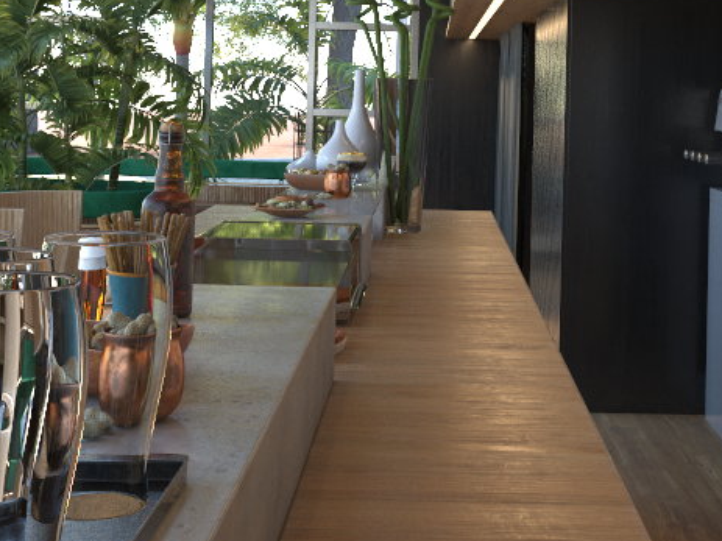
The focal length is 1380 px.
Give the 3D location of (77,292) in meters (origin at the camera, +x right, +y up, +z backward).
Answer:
(-0.17, -0.01, -0.85)

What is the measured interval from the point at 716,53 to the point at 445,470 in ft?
17.0

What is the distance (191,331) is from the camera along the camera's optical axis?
1.59m

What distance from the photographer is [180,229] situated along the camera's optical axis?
1856 millimetres

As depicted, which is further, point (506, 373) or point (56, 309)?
point (506, 373)

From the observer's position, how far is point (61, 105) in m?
8.90

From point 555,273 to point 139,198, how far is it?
3.19 m

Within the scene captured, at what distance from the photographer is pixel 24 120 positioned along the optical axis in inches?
374

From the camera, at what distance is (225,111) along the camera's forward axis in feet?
42.9

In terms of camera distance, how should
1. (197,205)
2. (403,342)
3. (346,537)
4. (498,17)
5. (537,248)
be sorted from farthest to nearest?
(197,205)
(498,17)
(537,248)
(403,342)
(346,537)

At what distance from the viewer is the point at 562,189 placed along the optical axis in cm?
671

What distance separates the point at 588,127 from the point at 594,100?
13 centimetres

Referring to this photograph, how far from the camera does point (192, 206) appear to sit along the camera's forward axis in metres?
1.99

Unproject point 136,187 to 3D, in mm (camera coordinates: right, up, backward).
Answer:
(-1569, 589, -9890)

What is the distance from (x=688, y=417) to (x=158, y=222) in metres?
5.33

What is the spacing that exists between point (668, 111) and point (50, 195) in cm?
298

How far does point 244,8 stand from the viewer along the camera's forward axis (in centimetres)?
1294

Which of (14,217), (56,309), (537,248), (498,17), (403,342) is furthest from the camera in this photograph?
(498,17)

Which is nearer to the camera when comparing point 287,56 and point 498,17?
point 498,17

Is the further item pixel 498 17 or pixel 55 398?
pixel 498 17

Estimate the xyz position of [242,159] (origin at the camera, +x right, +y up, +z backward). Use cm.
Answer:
(-111, 104, -1312)

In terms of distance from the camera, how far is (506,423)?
2058 millimetres

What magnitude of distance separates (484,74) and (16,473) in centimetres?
1208
